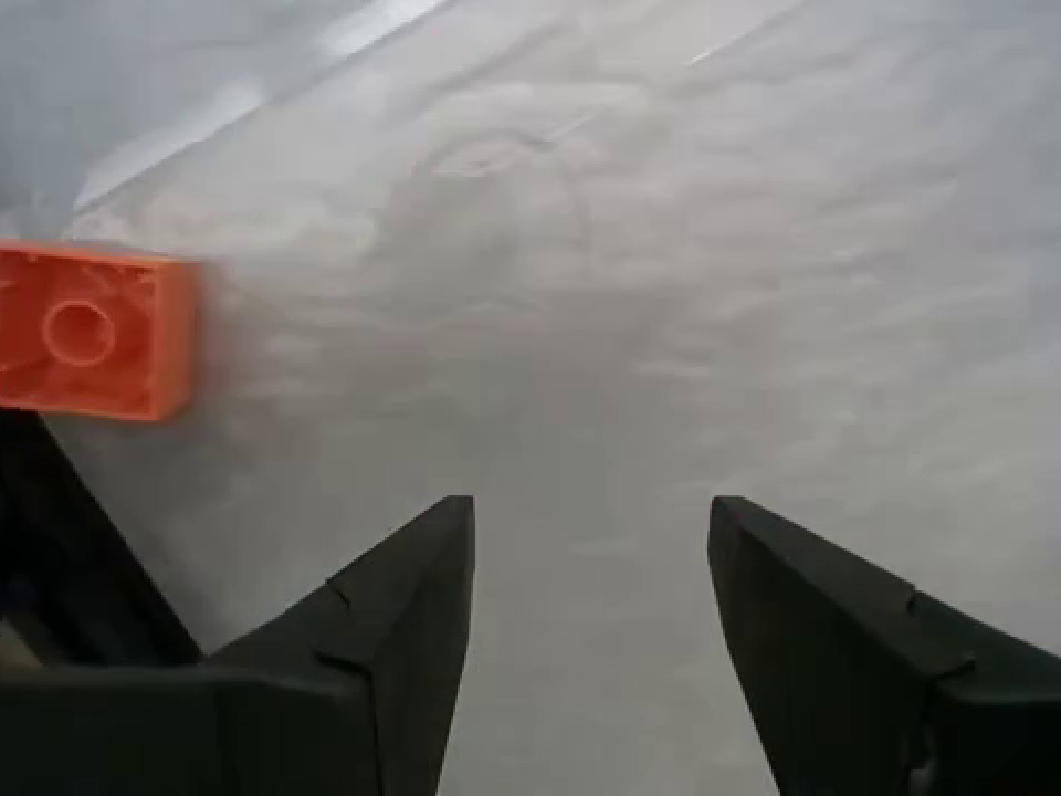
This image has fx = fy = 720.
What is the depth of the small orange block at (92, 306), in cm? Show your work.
Real size: about 3.3 cm
Opposite edges: (88, 415), (95, 245)
Size in pixels = sqrt((95 - 88)^2 + (415 - 245)^2) = 170 px
Distance from the camera = focal length * real size / size in pixels = 720 * 3.3 / 170 = 14.0 cm
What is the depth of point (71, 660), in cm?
16.0
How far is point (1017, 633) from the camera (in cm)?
20.1
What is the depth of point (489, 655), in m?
0.19
